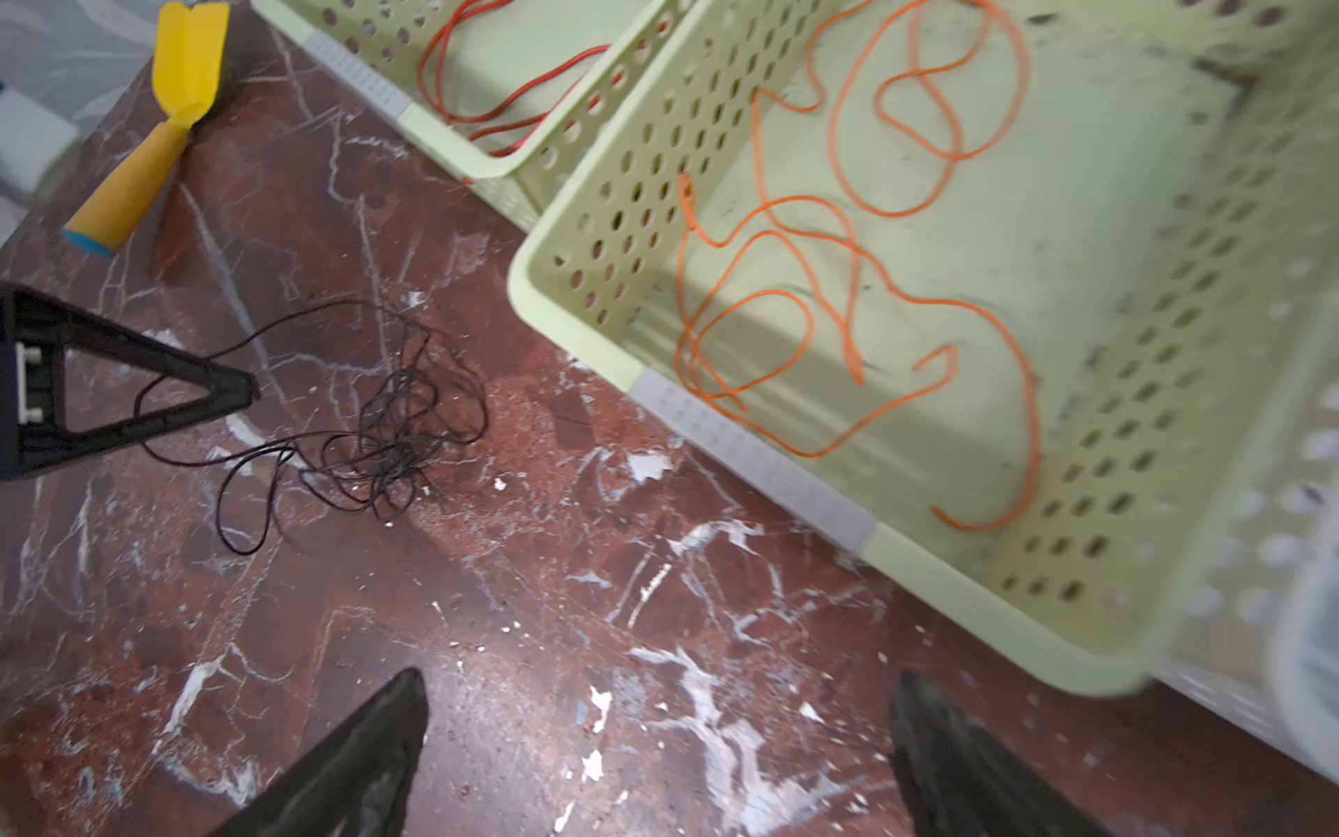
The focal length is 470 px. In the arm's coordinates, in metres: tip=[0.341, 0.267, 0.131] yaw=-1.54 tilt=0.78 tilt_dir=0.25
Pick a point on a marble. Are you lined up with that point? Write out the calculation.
Marble: pixel (662, 660)
Spot straight below the gripper: (707, 625)
Gap right in the image ≈ -0.020 m
Gap up in the image ≈ -0.014 m
Image right, in the arm's axes = (cos(yaw), sin(yaw)) = (cos(-1.54), sin(-1.54)) = (0.031, -1.000)
Image up, in the arm's axes = (-sin(yaw), cos(yaw)) = (1.000, 0.031)
Move = gap right × image right + gap up × image up = -0.020 × (0.031, -1.000) + (-0.014) × (1.000, 0.031) = (-0.015, 0.020) m
Goal = tip + move = (0.341, 0.267) + (-0.015, 0.020) = (0.326, 0.287) m
Length of the move = √((-0.015)² + 0.020²) = 0.025 m
Lined up (within 0.02 m)? 0.025 ≥ 0.02, so no
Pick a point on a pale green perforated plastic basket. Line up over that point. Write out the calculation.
Pale green perforated plastic basket: pixel (1127, 231)
Spot straight below the gripper: (707, 625)
Gap right in the image ≈ 0.194 m
Gap up in the image ≈ 0.155 m
Image right, in the arm's axes = (cos(yaw), sin(yaw)) = (cos(-1.54), sin(-1.54)) = (0.031, -1.000)
Image up, in the arm's axes = (-sin(yaw), cos(yaw)) = (1.000, 0.031)
Move = gap right × image right + gap up × image up = 0.194 × (0.031, -1.000) + 0.155 × (1.000, 0.031) = (0.161, -0.189) m
Goal = tip + move = (0.341, 0.267) + (0.161, -0.189) = (0.502, 0.078) m
Length of the move = √(0.161² + (-0.189)²) = 0.248 m
Already lined up (within 0.02 m)? 0.248 ≥ 0.02, so no
